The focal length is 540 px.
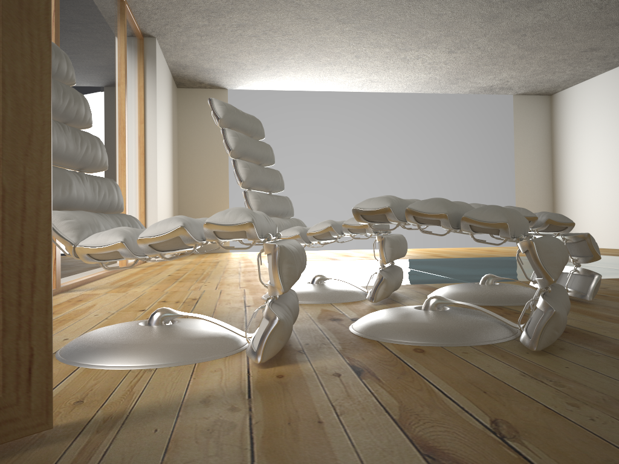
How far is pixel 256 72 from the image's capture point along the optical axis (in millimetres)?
7191

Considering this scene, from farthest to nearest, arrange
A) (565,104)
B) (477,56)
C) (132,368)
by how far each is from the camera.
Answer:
(565,104)
(477,56)
(132,368)

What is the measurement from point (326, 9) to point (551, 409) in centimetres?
482

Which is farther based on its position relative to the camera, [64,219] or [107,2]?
[107,2]

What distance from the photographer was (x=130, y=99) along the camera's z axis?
204 inches

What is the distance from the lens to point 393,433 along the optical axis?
0.87m

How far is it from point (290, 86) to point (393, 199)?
21.6ft

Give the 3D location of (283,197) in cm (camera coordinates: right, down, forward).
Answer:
(-14, -10, 285)

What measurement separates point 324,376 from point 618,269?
11.5 ft

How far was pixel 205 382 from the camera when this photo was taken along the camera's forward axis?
3.87 feet

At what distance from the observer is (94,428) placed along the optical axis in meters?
0.92

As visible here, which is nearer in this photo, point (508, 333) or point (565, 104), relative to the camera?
point (508, 333)

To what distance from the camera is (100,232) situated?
1.34m

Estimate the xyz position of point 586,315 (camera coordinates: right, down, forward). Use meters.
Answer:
(1.03, 0.37, 1.99)

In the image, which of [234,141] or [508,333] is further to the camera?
[234,141]

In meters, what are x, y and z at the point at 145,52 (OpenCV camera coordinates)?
(-1.78, -1.78, 5.83)

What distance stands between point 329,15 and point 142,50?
6.81ft

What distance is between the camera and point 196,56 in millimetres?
6507

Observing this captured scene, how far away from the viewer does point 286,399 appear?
3.47 ft

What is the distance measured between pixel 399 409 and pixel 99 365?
76cm

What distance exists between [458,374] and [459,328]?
0.36 meters

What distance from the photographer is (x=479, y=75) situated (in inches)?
295

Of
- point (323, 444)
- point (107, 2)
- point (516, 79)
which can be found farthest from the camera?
point (516, 79)
